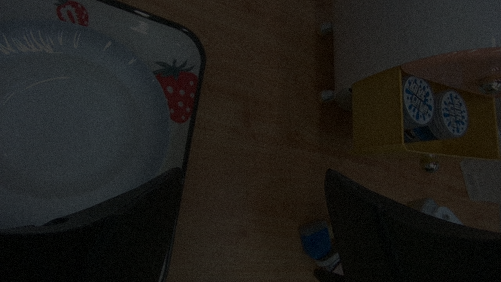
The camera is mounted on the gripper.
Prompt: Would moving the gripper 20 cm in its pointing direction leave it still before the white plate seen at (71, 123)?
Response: No.

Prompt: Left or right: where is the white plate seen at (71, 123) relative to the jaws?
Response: left

